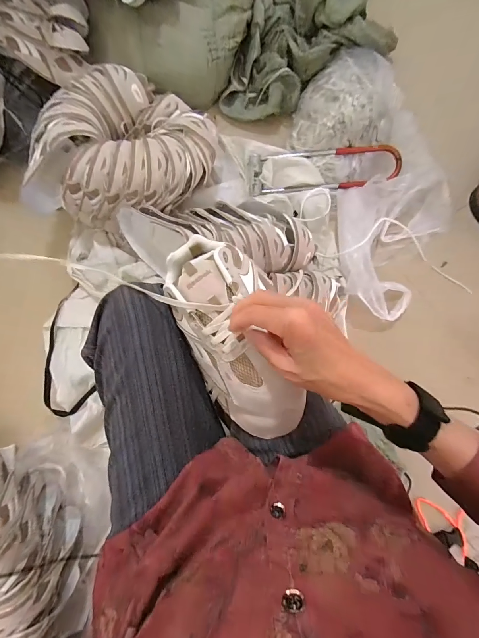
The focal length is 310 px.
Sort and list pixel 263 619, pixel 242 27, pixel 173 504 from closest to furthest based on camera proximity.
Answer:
pixel 263 619 < pixel 173 504 < pixel 242 27

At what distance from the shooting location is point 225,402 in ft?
1.287

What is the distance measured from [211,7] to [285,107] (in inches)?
11.11

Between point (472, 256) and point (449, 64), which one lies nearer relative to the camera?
point (472, 256)

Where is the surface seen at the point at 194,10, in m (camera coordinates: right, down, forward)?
(-0.109, -0.754, 0.752)

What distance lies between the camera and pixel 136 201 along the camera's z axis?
2.315 feet

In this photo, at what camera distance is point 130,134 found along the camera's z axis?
2.554ft

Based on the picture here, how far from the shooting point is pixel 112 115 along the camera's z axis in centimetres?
75.6

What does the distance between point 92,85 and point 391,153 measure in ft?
2.448

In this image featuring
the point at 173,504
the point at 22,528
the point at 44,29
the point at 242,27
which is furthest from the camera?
the point at 242,27

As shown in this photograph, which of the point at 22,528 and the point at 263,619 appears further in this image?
the point at 22,528

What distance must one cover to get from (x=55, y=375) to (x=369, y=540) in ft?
2.531

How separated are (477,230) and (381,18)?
3.210 ft

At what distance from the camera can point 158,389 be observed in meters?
0.374

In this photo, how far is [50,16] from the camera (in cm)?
73.3

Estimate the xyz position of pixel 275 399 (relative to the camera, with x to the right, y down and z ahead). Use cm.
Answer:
(3.9, 8.7, 33.2)

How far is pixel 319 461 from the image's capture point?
34.2 cm

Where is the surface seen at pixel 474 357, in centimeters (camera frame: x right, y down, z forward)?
(67.2, 11.1, 88.2)

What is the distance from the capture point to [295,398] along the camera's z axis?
339mm

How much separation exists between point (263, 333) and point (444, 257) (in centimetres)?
83.2

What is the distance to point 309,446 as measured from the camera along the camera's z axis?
348mm

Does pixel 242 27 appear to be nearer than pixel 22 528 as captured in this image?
No

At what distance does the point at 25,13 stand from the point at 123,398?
944mm
